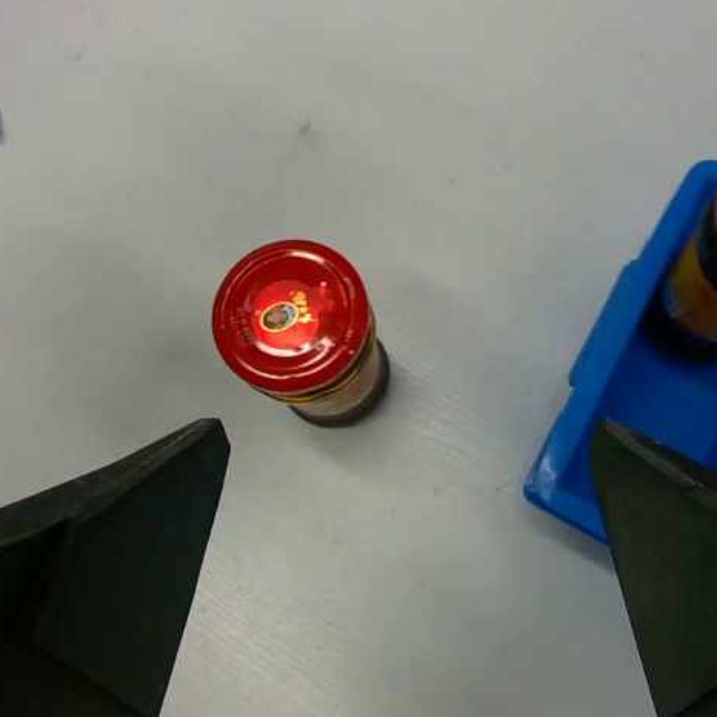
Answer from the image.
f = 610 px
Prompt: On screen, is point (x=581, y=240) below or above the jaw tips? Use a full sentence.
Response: In the picture, point (x=581, y=240) is above the jaw tips.

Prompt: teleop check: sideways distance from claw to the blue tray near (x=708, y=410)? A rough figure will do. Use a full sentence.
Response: The off-center distance of the blue tray from the gripper centerline is 179 millimetres to the right.

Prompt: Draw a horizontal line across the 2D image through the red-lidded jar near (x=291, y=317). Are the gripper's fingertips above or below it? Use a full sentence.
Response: In the 2D image, the gripper's fingertips are below the red-lidded jar near (x=291, y=317).

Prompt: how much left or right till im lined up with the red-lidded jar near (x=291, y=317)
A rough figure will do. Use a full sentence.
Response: Taken left-right from the claw, the red-lidded jar near (x=291, y=317) is located 46 millimetres to the left.

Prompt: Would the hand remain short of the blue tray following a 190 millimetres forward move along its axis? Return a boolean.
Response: False

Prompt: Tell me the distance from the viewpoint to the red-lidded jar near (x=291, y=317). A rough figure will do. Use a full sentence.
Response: In camera coordinates, the red-lidded jar near (x=291, y=317) has a depth of 247 millimetres.

